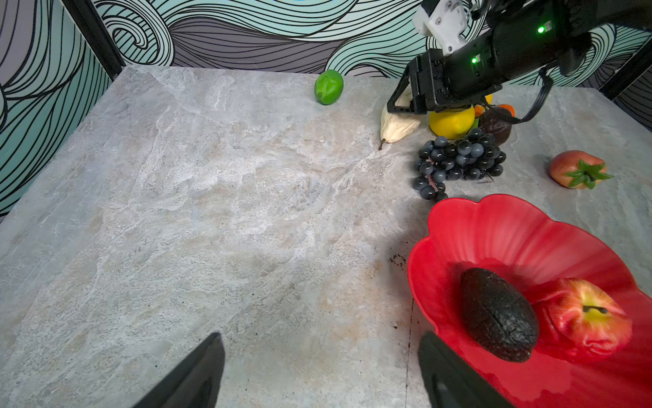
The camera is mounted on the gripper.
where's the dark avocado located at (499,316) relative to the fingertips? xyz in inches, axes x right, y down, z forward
(6.3, 1.6, 4.3)
